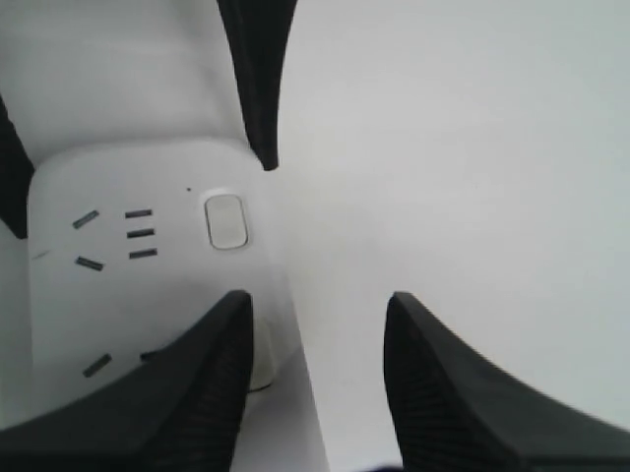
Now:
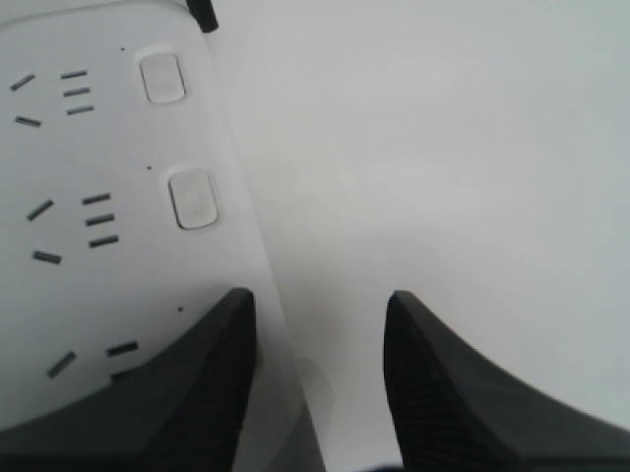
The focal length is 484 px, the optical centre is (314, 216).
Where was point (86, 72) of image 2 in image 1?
[150, 212]
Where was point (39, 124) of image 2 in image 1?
[102, 266]
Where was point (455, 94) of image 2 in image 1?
[477, 237]
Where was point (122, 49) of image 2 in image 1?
[188, 189]
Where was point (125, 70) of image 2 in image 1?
[188, 212]
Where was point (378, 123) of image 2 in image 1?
[408, 261]
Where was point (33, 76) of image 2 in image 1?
[98, 213]
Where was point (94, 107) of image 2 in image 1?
[156, 250]
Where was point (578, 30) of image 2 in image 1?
[583, 183]
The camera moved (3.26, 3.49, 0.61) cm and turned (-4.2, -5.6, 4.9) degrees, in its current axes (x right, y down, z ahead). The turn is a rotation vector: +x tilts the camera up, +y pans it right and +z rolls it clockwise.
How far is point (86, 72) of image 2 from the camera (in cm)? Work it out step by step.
In image 1: (150, 212)
Lens distortion: small
Corrected for the turn = (150, 212) rotated by (4.2, 5.6, -4.9) degrees = (200, 189)
Parallax in y = 189 - 72 = 117 px
Pixels from centre = 189 - 216 = -27 px
Depth = (focal length · move down - pixels from centre · move ahead) / parallax = (484 · 3.49 - (-27) · 0.61) / 117 = (1689.16 - (-16.47)) / 117 = 1705.63 / 117 = 14.6 cm
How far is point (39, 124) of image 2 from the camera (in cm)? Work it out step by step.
In image 1: (102, 266)
Lens distortion: small
Corrected for the turn = (102, 266) rotated by (4.2, 5.6, -4.9) degrees = (161, 244)
Parallax in x = 161 - 39 = 122 px
Pixels from centre = 161 - 314 = -153 px
Depth = (focal length · move right - pixels from centre · move ahead) / parallax = (484 · 3.26 - (-153) · 0.61) / 122 = (1577.84 - (-93.33)) / 122 = 1671.17 / 122 = 13.7 cm
